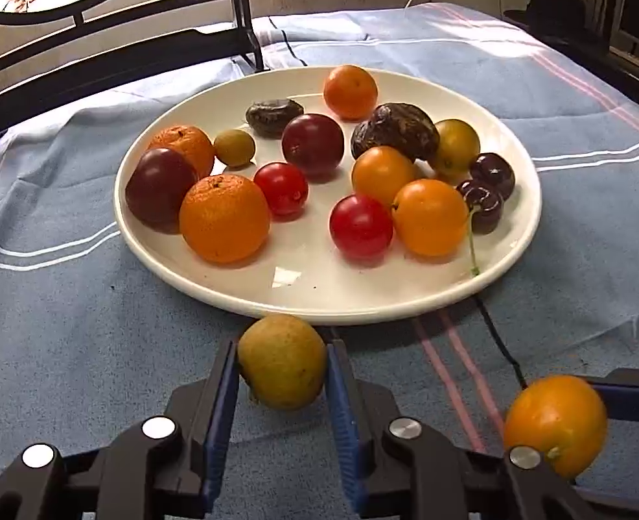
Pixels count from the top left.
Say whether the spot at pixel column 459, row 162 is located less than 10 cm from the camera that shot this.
No.
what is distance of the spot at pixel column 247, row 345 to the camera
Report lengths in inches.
4.4
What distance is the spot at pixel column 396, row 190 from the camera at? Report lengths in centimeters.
20.4
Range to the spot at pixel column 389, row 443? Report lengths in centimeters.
7.8
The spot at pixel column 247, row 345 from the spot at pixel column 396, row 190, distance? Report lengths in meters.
0.126
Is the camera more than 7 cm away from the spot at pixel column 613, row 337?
Yes.
